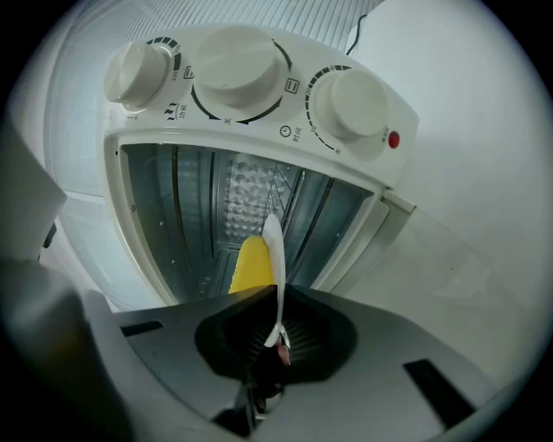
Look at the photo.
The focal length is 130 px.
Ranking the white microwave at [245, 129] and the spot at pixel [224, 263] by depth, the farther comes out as the spot at pixel [224, 263].
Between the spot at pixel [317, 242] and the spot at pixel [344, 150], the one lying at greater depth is the spot at pixel [317, 242].
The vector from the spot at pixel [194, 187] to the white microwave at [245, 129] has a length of 225 millimeters.
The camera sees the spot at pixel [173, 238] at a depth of 151 millimeters.
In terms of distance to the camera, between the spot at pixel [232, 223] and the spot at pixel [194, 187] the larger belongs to the spot at pixel [232, 223].
